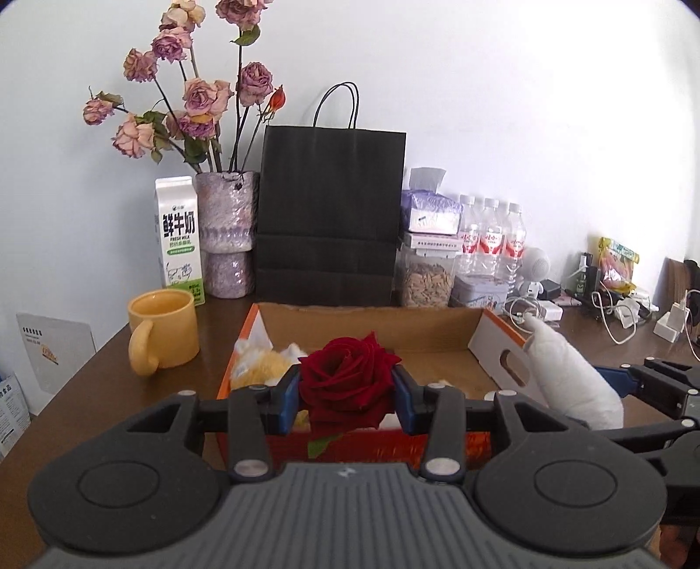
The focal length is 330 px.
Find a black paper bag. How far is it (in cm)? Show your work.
Position in the image: (329, 204)
Opposite edges: (259, 193), (399, 204)
Size in the image = sqrt((399 - 259)^2 + (204 - 193)^2) = 140 px
Real size: about 25.0 cm
Distance = focal length * real size / size in the image = 330 * 25.0 / 140 = 58.9 cm
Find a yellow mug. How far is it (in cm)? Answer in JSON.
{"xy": [161, 317], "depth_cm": 34.8}
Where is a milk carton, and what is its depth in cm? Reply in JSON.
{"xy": [176, 196], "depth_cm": 48.7}
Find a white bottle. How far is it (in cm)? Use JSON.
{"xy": [489, 228], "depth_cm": 66.8}
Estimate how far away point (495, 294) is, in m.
0.613
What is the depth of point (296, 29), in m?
0.525
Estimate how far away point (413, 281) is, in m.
0.607
